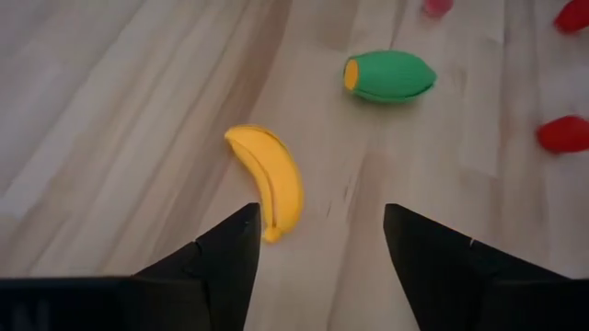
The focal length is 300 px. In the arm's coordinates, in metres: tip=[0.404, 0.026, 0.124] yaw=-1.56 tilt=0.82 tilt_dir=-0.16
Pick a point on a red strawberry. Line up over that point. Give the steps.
Red strawberry: pixel (563, 134)
Spot straight below the gripper: (280, 269)
Gap right in the picture ≈ 0.281 m
Gap up in the picture ≈ 0.130 m
Picture right, in the arm's axes = (cos(yaw), sin(yaw)) = (cos(-1.56), sin(-1.56)) = (0.011, -1.000)
Picture up, in the arm's axes = (-sin(yaw), cos(yaw)) = (1.000, 0.011)
Move = gap right × picture right + gap up × picture up = 0.281 × (0.011, -1.000) + 0.130 × (1.000, 0.011) = (0.133, -0.280) m
New position = tip + move = (0.404, 0.026) + (0.133, -0.280) = (0.537, -0.254) m
Length of the move = √(0.133² + (-0.280)²) = 0.310 m
Lined up already (within 0.02 m)? 0.310 ≥ 0.02, so no
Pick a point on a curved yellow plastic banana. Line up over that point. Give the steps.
Curved yellow plastic banana: pixel (259, 147)
Spot straight below the gripper: (280, 269)
Gap right in the picture ≈ -0.023 m
Gap up in the picture ≈ 0.084 m
Picture right, in the arm's axes = (cos(yaw), sin(yaw)) = (cos(-1.56), sin(-1.56)) = (0.011, -1.000)
Picture up, in the arm's axes = (-sin(yaw), cos(yaw)) = (1.000, 0.011)
Move = gap right × picture right + gap up × picture up = -0.023 × (0.011, -1.000) + 0.084 × (1.000, 0.011) = (0.084, 0.024) m
New position = tip + move = (0.404, 0.026) + (0.084, 0.024) = (0.488, 0.050) m
Length of the move = √(0.084² + 0.024²) = 0.087 m
Lined up already (within 0.02 m)? 0.087 ≥ 0.02, so no
